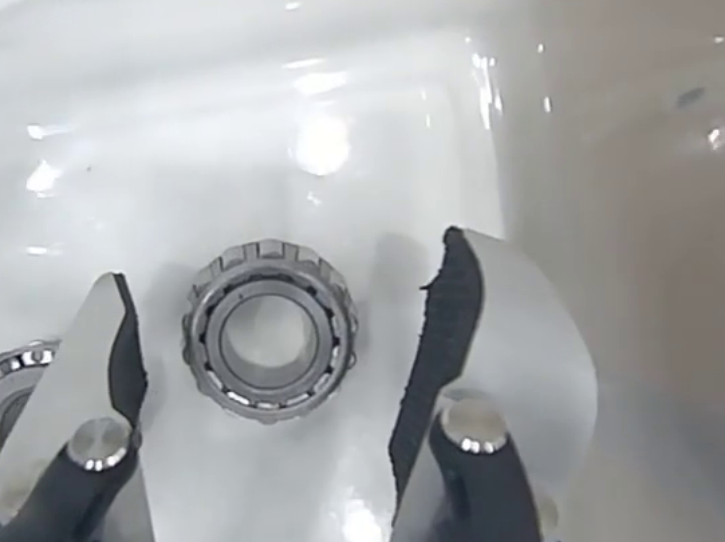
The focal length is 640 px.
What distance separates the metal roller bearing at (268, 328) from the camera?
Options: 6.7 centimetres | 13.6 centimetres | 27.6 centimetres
13.6 centimetres
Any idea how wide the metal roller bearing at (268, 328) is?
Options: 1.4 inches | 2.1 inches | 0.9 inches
1.4 inches
